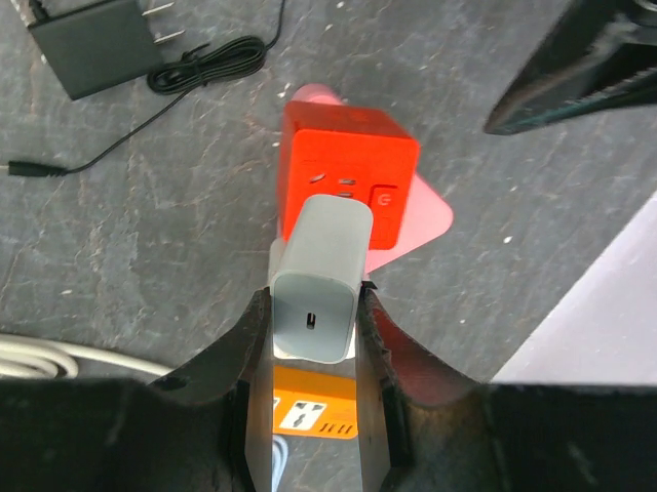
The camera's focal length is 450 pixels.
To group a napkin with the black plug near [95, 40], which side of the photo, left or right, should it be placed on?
left
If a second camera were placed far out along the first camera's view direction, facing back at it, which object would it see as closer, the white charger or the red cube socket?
the red cube socket
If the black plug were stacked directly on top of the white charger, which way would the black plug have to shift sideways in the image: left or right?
right
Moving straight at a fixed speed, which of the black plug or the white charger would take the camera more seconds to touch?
the black plug
